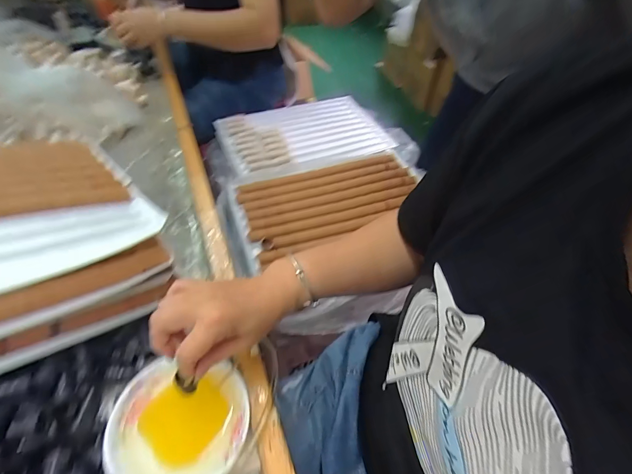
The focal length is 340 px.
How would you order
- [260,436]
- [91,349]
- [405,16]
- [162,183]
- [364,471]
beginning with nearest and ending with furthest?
[260,436]
[91,349]
[364,471]
[162,183]
[405,16]

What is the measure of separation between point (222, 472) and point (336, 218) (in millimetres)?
506

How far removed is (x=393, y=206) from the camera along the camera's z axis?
2.472ft

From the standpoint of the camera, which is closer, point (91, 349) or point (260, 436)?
point (260, 436)

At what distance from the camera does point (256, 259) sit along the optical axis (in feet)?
2.116

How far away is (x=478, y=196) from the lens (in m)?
0.236

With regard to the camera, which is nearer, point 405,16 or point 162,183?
point 162,183

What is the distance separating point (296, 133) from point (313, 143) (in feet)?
0.213

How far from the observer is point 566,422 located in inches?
6.75

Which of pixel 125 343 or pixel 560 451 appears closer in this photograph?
pixel 560 451

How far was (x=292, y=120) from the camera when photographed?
41.32 inches

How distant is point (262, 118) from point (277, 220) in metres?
0.465

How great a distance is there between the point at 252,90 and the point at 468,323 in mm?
1055

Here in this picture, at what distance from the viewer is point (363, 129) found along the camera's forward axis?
3.430ft

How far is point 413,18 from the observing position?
2.151 metres

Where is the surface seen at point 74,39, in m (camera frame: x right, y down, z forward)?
(-0.683, -0.559, 0.960)

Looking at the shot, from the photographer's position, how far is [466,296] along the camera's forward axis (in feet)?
0.764

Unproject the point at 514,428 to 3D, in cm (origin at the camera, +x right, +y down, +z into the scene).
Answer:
(11.3, 10.9, 19.4)

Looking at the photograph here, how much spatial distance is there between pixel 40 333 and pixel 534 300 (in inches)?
17.02

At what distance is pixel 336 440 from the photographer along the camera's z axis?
0.402m

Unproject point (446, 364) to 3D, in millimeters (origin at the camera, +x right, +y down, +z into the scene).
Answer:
(97, 95, 253)

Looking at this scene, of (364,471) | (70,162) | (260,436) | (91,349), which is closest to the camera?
(260,436)

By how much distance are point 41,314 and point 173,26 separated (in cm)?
72.1
